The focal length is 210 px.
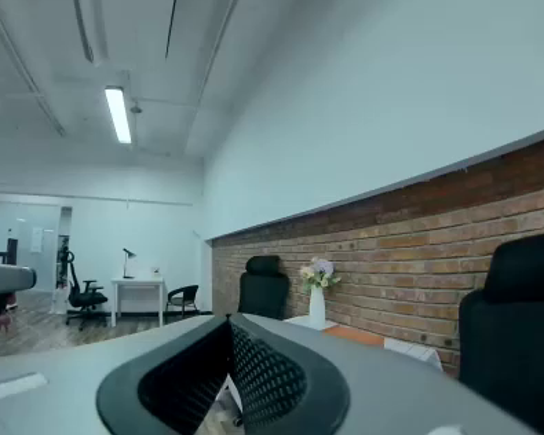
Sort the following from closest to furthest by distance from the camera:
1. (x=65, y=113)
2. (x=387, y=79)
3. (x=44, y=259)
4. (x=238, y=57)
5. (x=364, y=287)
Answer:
(x=387, y=79) → (x=364, y=287) → (x=238, y=57) → (x=65, y=113) → (x=44, y=259)

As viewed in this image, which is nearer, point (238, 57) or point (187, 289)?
point (238, 57)

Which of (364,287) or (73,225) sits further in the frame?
(73,225)

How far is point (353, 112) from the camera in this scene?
0.96 m

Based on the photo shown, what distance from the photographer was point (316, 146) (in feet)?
3.94

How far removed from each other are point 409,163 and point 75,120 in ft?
14.57

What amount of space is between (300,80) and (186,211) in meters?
3.02

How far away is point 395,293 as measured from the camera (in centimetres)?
88.4

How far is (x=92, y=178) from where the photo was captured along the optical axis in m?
2.85

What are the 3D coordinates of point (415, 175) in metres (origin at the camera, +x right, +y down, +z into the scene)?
(0.540, -0.150, 0.721)

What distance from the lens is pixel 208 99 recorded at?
237.9cm

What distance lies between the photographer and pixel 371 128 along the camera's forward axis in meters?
0.88

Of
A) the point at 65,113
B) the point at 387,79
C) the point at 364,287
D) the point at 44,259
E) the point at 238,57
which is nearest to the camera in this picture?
the point at 387,79

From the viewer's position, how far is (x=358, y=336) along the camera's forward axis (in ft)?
2.65

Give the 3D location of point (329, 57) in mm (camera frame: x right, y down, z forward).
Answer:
(384, -940, 1058)

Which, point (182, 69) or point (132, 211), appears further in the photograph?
point (132, 211)

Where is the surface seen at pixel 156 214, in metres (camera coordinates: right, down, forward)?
(-2.056, -0.055, 3.310)

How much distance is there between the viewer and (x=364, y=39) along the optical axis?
84.3 cm

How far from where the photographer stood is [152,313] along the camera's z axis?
295.3 centimetres

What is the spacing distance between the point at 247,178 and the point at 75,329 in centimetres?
313.4

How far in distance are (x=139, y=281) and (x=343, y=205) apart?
309.0 cm

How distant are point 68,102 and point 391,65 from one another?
393.5cm

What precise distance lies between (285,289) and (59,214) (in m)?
4.12
